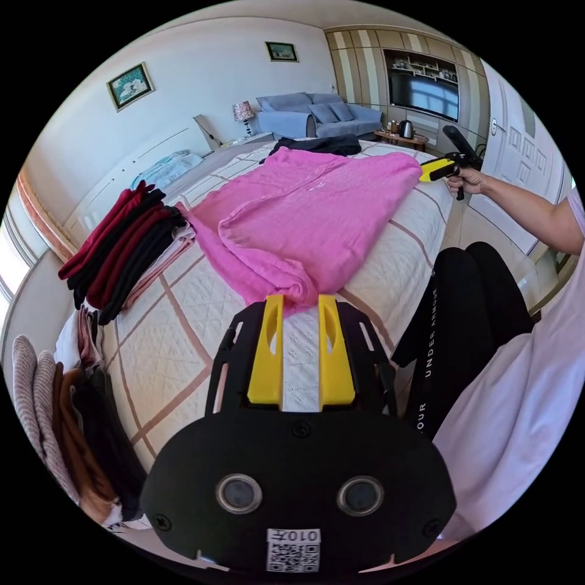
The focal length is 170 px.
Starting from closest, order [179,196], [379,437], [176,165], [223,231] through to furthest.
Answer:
[379,437]
[223,231]
[179,196]
[176,165]

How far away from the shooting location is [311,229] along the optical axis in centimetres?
27.2

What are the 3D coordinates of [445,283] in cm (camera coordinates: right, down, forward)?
(30.2, -2.9, 25.8)

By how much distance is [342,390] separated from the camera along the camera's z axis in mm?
63

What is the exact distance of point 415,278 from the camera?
22.8 cm

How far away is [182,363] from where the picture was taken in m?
0.19

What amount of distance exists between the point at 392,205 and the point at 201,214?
0.44 m

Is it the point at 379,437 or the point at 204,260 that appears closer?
the point at 379,437

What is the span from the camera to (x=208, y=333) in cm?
20.6

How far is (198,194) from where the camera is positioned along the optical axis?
1.736 ft

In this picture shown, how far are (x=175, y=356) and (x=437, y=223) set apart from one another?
1.813ft

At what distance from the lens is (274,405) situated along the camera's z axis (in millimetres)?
60

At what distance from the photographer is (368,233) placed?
0.774 ft

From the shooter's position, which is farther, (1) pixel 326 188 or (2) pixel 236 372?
(1) pixel 326 188

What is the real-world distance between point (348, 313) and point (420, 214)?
33.4cm

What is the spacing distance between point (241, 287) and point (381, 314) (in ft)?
0.62

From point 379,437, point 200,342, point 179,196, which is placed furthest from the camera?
point 179,196

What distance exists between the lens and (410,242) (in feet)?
0.79

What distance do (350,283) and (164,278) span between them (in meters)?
0.36

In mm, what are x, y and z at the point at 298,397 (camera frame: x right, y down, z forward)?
(5, 101, 158)

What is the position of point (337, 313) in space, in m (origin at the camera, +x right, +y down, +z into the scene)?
(0.027, 0.009, 0.101)

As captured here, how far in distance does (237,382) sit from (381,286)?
208 millimetres

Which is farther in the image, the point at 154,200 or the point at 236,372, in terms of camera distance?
the point at 154,200
